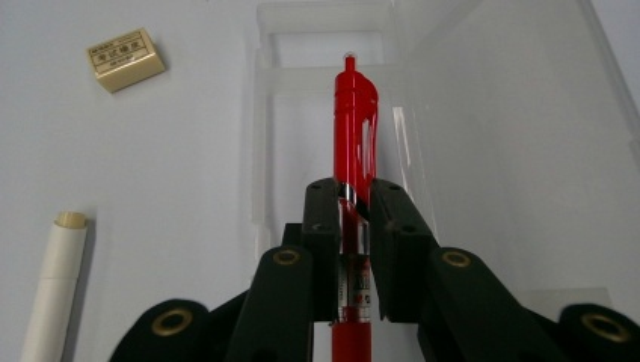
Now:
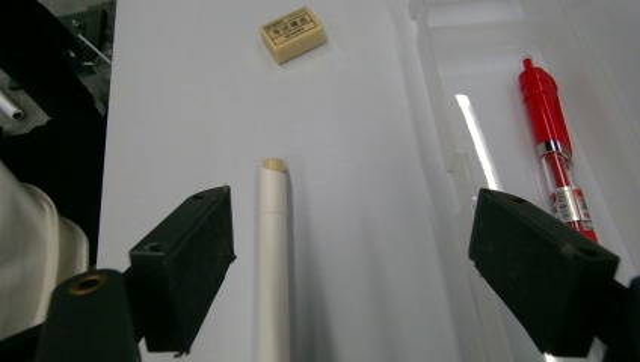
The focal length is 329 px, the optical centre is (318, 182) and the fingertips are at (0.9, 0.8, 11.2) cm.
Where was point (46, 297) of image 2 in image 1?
out of view
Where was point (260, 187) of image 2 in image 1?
[46, 248]
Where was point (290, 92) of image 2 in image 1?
[116, 128]
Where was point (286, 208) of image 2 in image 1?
[76, 270]
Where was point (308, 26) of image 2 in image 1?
[140, 53]
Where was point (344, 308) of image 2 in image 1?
out of view
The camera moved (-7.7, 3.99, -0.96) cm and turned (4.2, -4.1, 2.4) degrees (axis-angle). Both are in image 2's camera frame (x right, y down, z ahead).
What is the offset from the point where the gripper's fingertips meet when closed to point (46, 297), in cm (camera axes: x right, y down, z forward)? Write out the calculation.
In image 1: out of view, so can't triangulate
Depth by eye ≈ 22.8 cm
Right of the camera ≈ -19.1 cm
Down from the camera ≈ 8.1 cm
Offset = (right, down, depth) - fingertips = (-19.1, 8.1, 22.8) - (0.9, 0.8, 11.2) = (-20.0, 7.3, 11.6) cm
Between the fingers? no
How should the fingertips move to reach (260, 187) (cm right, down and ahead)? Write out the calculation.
In image 1: (46, 248)
Lens distortion: small
Corrected for the turn = (46, 248) rotated by (-4.2, 4.1, -2.4) degrees = (82, 280)
Disparity in x = 82 - 260 = -178 px
Pixels from centre = 82 - 318 = -236 px
Depth = (focal length * move right - pixels from centre * move ahead) / disparity = (329 * (-7.7) - (-236) * (-0.96)) / (-178) = (-2533.3 - 226.56) / (-178) = -2759.86 / (-178) = 15.5 cm
Right of the camera = (x - centre x) * depth / focal length = (260 - 318) * 15.5 / 329 = -2.7 cm
Down from the camera = (y - centre y) * depth / focal length = (187 - 182) * 15.5 / 329 = 0.2 cm
Offset = (right, down, depth) - fingertips = (-2.7, 0.2, 15.5) - (0.9, 0.8, 11.2) = (-3.6, -0.6, 4.3) cm
Between the fingers? no
